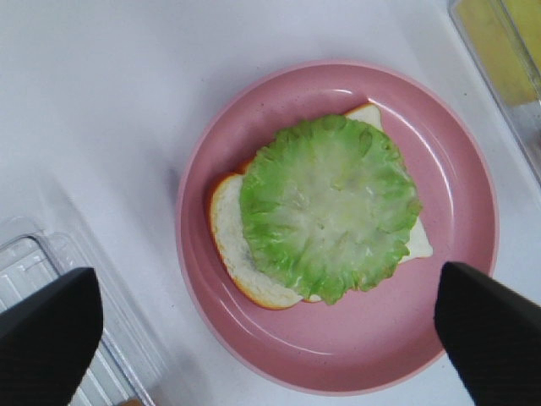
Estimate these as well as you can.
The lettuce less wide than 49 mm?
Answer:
nope
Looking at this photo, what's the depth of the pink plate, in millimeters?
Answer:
roughly 289 mm
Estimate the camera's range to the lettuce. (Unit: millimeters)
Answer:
roughly 260 mm
